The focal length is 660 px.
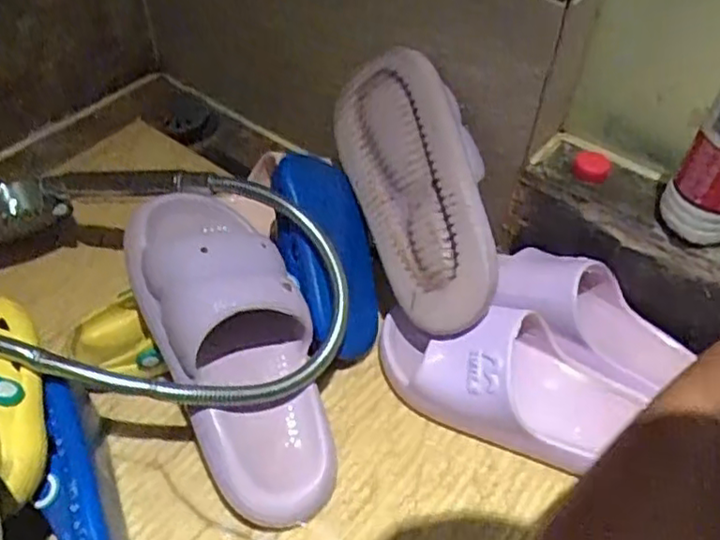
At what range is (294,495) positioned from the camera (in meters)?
0.464

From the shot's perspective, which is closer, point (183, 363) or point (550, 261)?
point (183, 363)

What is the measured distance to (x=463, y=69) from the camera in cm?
59.7

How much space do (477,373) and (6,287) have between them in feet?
1.455

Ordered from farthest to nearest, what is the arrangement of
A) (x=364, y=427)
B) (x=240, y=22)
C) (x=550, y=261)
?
(x=240, y=22) > (x=550, y=261) > (x=364, y=427)

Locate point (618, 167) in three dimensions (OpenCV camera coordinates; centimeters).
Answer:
(22.7, -9.0, 57.8)

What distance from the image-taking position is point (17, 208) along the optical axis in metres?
0.579

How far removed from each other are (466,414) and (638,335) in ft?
0.620

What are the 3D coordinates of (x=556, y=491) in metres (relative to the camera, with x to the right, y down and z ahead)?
(0.148, 0.167, 0.497)

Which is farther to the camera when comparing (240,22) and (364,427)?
(240,22)

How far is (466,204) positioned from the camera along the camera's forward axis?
1.672ft

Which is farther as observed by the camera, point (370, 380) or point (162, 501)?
point (370, 380)

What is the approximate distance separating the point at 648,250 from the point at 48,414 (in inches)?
18.88

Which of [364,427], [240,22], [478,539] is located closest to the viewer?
[478,539]

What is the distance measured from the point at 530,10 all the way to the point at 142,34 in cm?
50.9

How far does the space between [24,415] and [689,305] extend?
0.515m

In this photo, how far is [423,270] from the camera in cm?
52.9

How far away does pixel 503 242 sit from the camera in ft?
2.155

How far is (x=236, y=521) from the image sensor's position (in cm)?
47.2

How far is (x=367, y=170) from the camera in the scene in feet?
1.883

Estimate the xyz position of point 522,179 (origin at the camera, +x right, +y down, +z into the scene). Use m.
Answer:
(0.148, -0.082, 0.598)

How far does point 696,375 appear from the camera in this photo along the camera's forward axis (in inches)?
12.43

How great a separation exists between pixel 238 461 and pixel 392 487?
0.119 meters
